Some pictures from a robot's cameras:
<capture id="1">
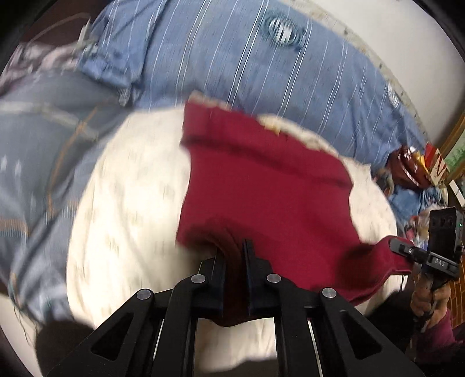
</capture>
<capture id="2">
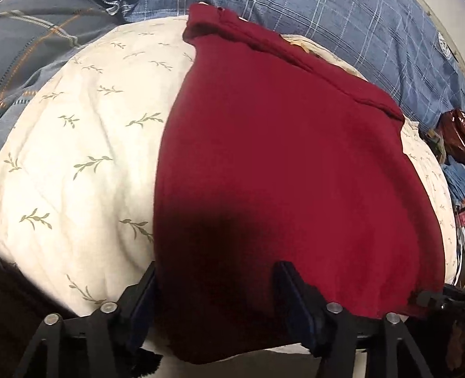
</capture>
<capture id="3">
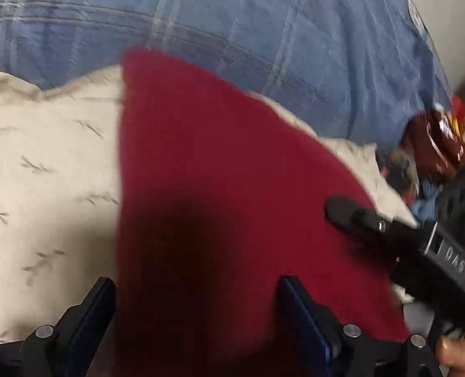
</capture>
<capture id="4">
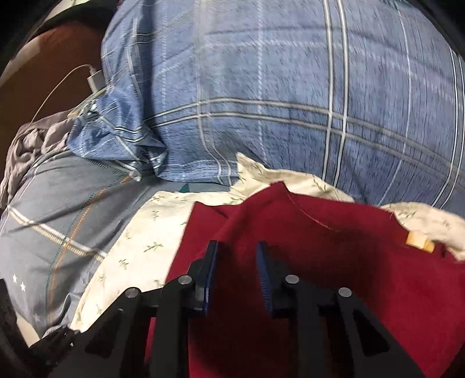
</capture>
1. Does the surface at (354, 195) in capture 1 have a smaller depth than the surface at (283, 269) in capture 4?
No
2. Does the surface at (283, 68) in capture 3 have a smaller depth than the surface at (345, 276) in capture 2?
No
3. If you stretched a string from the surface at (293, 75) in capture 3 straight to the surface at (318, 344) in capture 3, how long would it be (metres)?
0.318 m
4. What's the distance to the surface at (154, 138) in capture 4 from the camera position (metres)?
0.269 m
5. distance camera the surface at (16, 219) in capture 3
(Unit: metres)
0.104 m
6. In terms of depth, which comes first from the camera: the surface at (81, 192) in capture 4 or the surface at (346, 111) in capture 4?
The surface at (346, 111) in capture 4
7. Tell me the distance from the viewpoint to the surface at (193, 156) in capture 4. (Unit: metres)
0.275 m
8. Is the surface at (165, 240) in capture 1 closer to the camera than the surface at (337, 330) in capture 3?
No
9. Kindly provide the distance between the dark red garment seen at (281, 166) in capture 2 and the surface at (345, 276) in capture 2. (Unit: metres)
0.097 m
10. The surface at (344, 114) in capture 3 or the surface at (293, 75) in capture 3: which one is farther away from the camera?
The surface at (344, 114) in capture 3
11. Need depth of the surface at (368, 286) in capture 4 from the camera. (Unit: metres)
0.084 m
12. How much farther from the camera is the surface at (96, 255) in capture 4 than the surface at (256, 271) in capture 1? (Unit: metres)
0.104 m
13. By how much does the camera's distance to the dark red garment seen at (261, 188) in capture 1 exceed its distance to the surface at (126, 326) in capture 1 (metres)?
0.241 m
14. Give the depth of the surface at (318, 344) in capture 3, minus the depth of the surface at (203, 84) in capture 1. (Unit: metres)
-0.330 m
